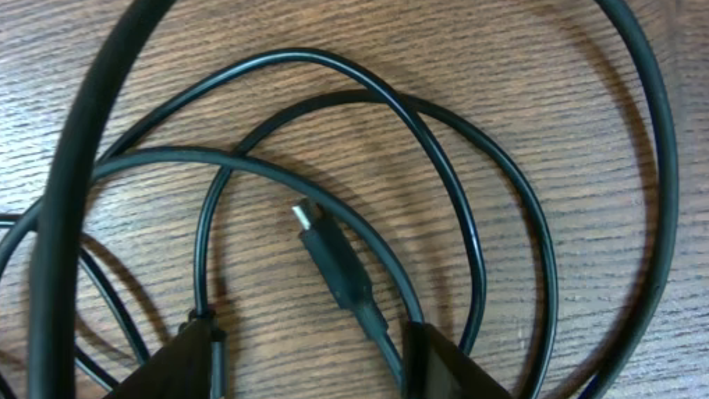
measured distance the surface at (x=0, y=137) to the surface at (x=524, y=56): 143mm
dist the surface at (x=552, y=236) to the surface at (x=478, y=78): 47mm
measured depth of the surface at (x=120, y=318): 120mm
